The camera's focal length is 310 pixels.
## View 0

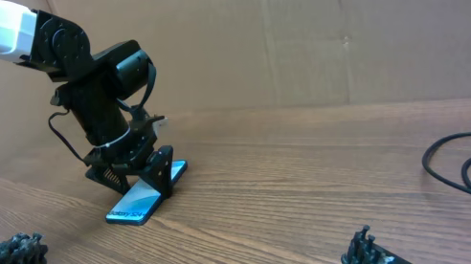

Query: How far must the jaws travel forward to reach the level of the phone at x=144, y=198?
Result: 326 mm
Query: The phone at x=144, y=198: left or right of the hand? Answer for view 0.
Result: left
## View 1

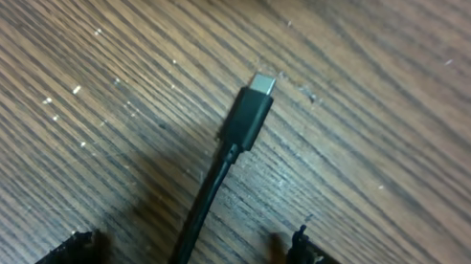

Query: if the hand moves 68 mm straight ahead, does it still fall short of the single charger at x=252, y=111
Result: no
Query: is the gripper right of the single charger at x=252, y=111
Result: no
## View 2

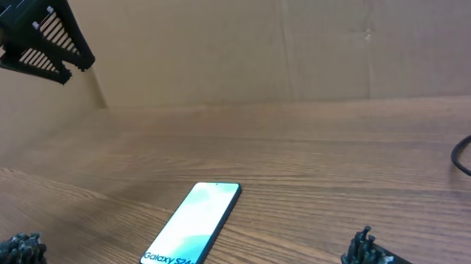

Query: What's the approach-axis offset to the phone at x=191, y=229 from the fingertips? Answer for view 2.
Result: 230 mm
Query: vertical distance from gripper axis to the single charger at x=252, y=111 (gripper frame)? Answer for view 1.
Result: 35 mm up
